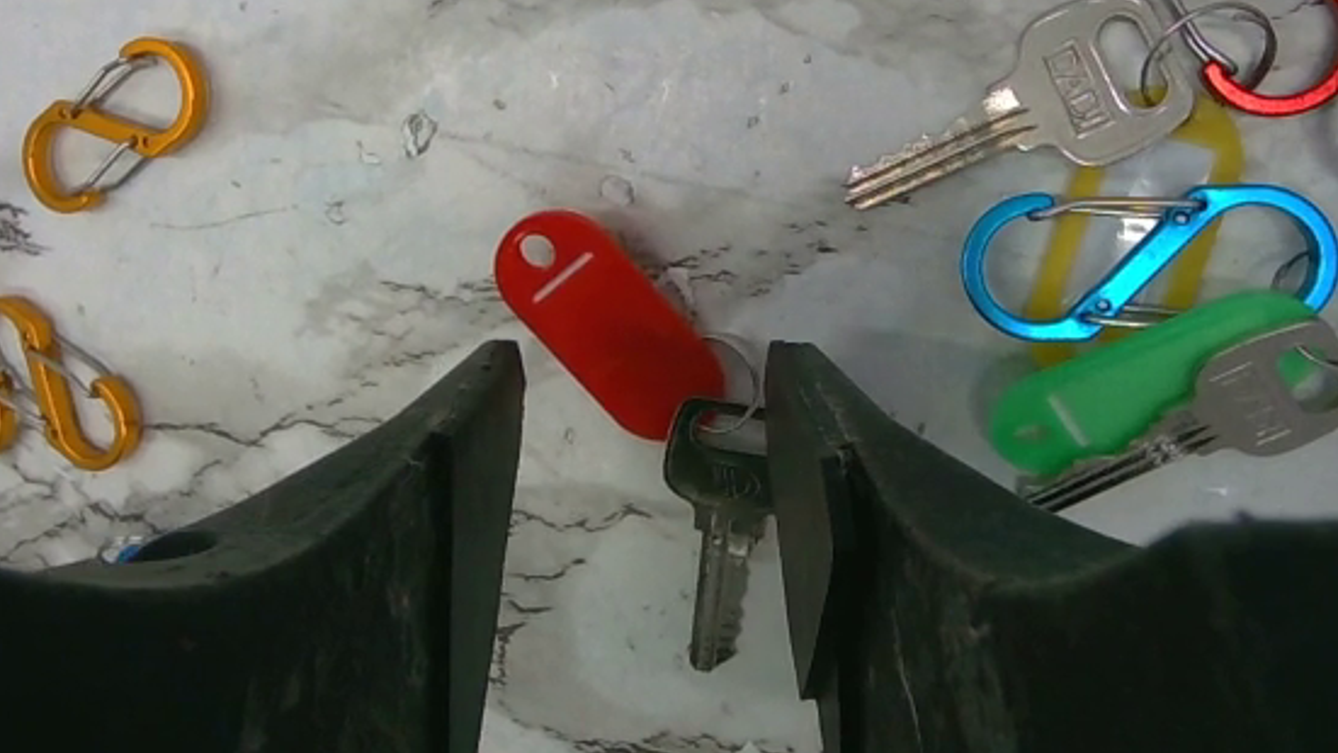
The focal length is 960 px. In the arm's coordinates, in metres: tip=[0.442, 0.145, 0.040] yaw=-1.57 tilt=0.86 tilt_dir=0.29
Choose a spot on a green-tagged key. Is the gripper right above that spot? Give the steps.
Green-tagged key: at (1084, 406)
Where the gripper would land: (675, 340)
Gap right in the picture: about 0.065 m
Gap up in the picture: about -0.007 m
Picture right, in the arm's axes = (cos(yaw), sin(yaw)) = (cos(-1.57), sin(-1.57)) = (0.001, -1.000)
Picture up, in the arm's axes = (-sin(yaw), cos(yaw)) = (1.000, 0.001)
Move = gap right * picture right + gap up * picture up = 0.065 * (0.001, -1.000) + (-0.007) * (1.000, 0.001) = (-0.007, -0.065) m
Goal = tip + move = (0.442, 0.145) + (-0.007, -0.065) = (0.435, 0.080) m
Length of the move = sqrt((-0.007)^2 + (-0.065)^2) = 0.065 m
Lined up (within 0.02 m)? 0.065 >= 0.02, so no
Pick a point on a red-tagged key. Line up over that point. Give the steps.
Red-tagged key: at (567, 278)
Where the gripper would land: (675, 340)
Gap right in the picture: about -0.018 m
Gap up in the picture: about 0.010 m
Picture right, in the arm's axes = (cos(yaw), sin(yaw)) = (cos(-1.57), sin(-1.57)) = (0.001, -1.000)
Picture up, in the arm's axes = (-sin(yaw), cos(yaw)) = (1.000, 0.001)
Move = gap right * picture right + gap up * picture up = -0.018 * (0.001, -1.000) + 0.010 * (1.000, 0.001) = (0.010, 0.018) m
Goal = tip + move = (0.442, 0.145) + (0.010, 0.018) = (0.452, 0.163) m
Length of the move = sqrt(0.010^2 + 0.018^2) = 0.021 m
Lined up to begin with (within 0.02 m)? 0.021 >= 0.02, so no
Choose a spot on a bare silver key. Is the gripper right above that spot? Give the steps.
Bare silver key: at (1062, 100)
Where the gripper would land: (675, 340)
Gap right in the picture: about 0.061 m
Gap up in the picture: about 0.039 m
Picture right, in the arm's axes = (cos(yaw), sin(yaw)) = (cos(-1.57), sin(-1.57)) = (0.001, -1.000)
Picture up, in the arm's axes = (-sin(yaw), cos(yaw)) = (1.000, 0.001)
Move = gap right * picture right + gap up * picture up = 0.061 * (0.001, -1.000) + 0.039 * (1.000, 0.001) = (0.039, -0.061) m
Goal = tip + move = (0.442, 0.145) + (0.039, -0.061) = (0.481, 0.084) m
Length of the move = sqrt(0.039^2 + (-0.061)^2) = 0.072 m
Lined up (within 0.02 m)? 0.072 >= 0.02, so no
